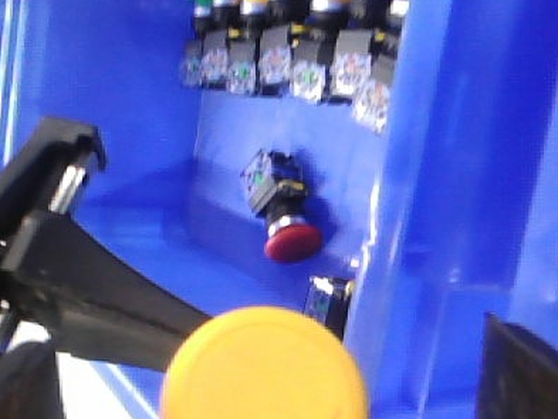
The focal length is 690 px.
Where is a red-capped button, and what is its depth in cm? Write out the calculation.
Location: (296, 243)
Edges: (266, 243), (321, 243)
Apparent size = 321 - 266 = 55 px
True size ≈ 3.7 cm
Distance = focal length × true size / apparent size = 690 × 3.7 / 55 = 46.4 cm
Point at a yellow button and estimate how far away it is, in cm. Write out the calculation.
Location: (264, 396)
Edges: (161, 414), (367, 414)
Apparent size = 367 - 161 = 206 px
True size ≈ 3.7 cm
Distance = focal length × true size / apparent size = 690 × 3.7 / 206 = 12.4 cm
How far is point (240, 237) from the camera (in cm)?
54.9
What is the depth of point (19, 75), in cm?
53.4
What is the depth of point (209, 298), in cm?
48.6
